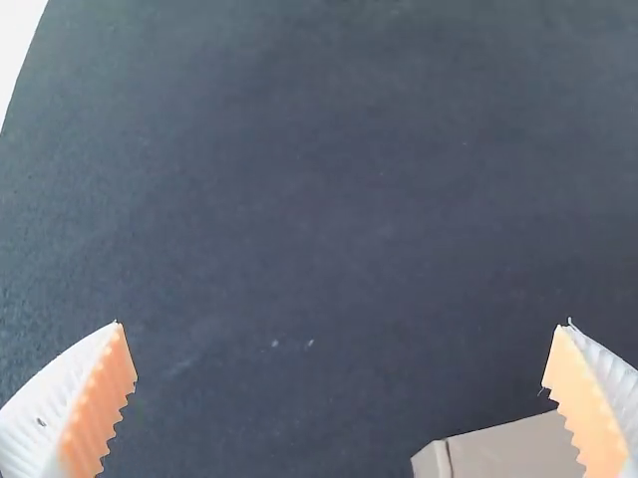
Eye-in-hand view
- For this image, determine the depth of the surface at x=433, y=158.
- 477 millimeters
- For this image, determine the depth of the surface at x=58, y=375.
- 101 millimeters
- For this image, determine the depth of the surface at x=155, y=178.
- 455 millimeters
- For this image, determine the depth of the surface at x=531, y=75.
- 545 millimeters
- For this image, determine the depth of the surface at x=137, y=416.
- 355 millimeters
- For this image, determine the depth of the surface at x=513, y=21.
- 595 millimeters
